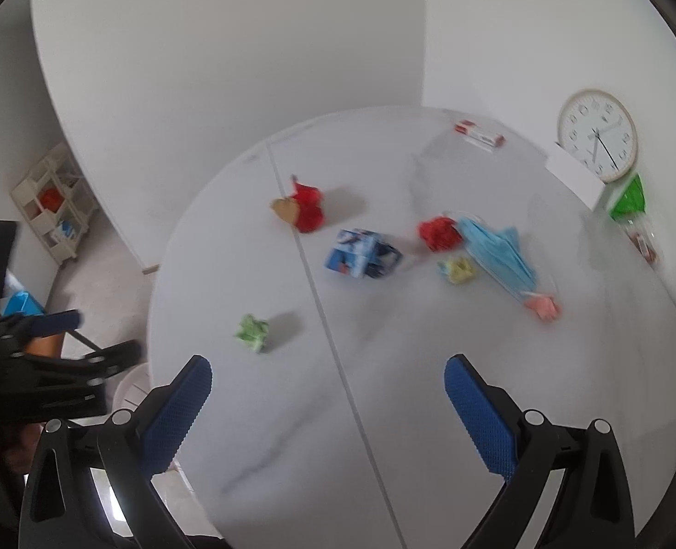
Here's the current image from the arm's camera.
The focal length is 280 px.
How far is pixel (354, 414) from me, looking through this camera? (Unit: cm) 26.7 cm.
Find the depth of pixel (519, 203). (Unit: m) 0.486 m.
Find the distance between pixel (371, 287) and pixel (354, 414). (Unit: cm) 16.2 cm.
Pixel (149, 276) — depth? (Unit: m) 1.387 m.
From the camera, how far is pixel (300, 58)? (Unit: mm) 885 mm.
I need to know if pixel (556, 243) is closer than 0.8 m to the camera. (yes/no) Yes.
